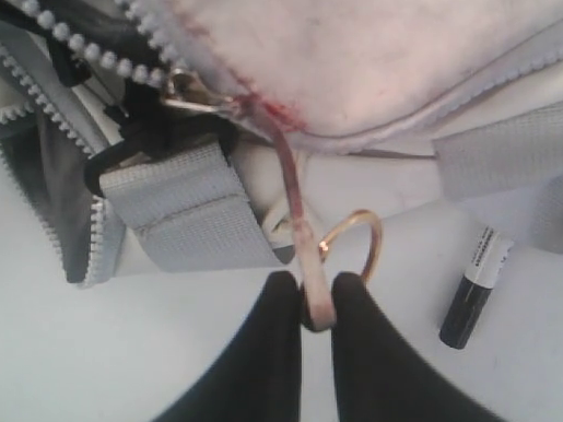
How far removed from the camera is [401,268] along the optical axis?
262 mm

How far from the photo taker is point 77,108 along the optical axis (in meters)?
0.141

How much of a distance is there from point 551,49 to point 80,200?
0.134 metres

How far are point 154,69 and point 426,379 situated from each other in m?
0.087

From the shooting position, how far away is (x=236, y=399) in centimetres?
7.4

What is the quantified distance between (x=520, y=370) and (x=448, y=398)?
0.231 meters

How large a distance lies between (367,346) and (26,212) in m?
0.228

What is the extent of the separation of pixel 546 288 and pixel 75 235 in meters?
0.216

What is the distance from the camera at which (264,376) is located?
80 millimetres

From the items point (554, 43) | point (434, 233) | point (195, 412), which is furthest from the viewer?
point (434, 233)

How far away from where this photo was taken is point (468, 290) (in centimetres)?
25.3

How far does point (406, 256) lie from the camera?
0.855ft

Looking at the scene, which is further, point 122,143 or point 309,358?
point 122,143

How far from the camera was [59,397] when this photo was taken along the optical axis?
0.294m

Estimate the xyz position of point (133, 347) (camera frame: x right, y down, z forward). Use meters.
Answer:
(-0.075, 0.069, 0.283)

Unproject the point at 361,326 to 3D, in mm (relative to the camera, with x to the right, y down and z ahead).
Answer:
(14, 20, 92)

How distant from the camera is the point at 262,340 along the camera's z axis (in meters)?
0.090

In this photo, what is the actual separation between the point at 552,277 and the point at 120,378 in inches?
8.76

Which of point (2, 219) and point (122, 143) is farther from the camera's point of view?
point (2, 219)

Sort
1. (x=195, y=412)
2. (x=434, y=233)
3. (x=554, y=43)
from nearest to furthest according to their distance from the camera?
(x=195, y=412) → (x=554, y=43) → (x=434, y=233)

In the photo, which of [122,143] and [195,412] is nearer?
[195,412]

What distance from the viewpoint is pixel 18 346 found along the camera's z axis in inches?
11.31

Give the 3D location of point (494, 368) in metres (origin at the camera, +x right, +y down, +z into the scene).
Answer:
(0.107, 0.079, 0.274)
